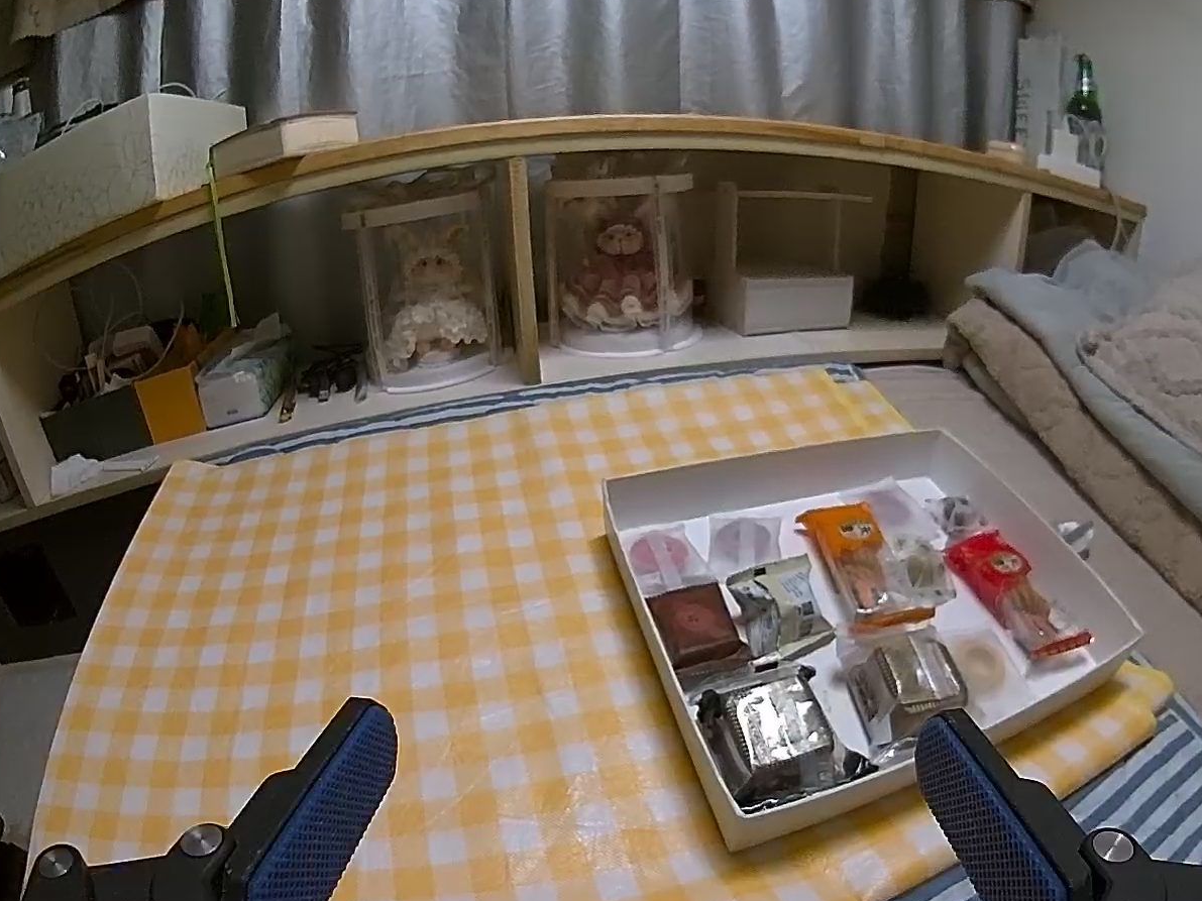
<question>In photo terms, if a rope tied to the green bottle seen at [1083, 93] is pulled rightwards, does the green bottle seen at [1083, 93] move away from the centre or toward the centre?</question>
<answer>away from the centre</answer>
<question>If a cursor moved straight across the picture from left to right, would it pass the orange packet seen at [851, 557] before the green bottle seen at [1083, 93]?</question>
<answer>yes</answer>
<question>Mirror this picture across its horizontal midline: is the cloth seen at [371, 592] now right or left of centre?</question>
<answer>left</answer>
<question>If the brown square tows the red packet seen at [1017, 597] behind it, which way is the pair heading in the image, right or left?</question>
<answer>left</answer>
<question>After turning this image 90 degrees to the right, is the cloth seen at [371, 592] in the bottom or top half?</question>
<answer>top</answer>
